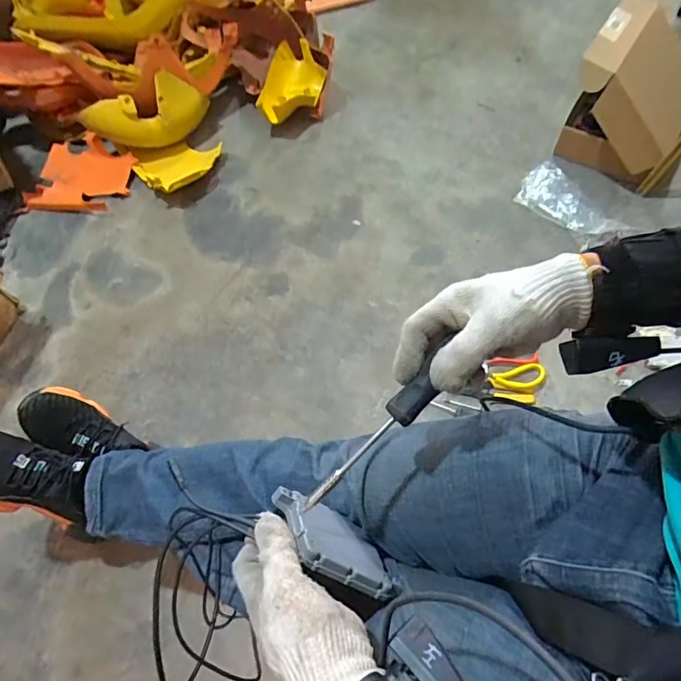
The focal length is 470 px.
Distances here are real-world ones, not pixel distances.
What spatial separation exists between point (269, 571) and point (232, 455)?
0.253m

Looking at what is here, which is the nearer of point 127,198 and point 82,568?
point 82,568

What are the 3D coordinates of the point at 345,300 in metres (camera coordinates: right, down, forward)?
(0.011, -0.090, 1.046)

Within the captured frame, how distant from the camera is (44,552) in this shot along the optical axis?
31.59 inches

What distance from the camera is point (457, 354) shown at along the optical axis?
37.4cm

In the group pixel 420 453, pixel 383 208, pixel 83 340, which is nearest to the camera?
pixel 420 453

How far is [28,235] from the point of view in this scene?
3.787ft

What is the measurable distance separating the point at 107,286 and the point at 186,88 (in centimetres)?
53.1

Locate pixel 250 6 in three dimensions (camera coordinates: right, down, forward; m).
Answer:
(-0.227, -0.842, 1.177)

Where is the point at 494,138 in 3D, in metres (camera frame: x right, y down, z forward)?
(0.409, -0.539, 1.243)

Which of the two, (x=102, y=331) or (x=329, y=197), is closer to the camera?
(x=102, y=331)

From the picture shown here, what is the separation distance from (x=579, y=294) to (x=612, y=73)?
3.106ft

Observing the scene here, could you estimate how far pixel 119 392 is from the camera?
0.952 m

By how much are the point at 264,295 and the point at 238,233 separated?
0.188 m

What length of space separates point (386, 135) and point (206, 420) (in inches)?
34.32

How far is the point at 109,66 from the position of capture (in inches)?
44.61

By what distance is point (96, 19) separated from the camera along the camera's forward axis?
3.761 feet

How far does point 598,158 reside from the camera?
1.185 metres

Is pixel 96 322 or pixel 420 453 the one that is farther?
pixel 96 322

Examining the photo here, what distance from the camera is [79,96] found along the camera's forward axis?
1169 mm

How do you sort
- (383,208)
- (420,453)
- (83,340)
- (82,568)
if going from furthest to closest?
1. (383,208)
2. (83,340)
3. (82,568)
4. (420,453)

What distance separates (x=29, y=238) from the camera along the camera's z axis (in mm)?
1150

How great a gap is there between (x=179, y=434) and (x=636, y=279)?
2.698ft
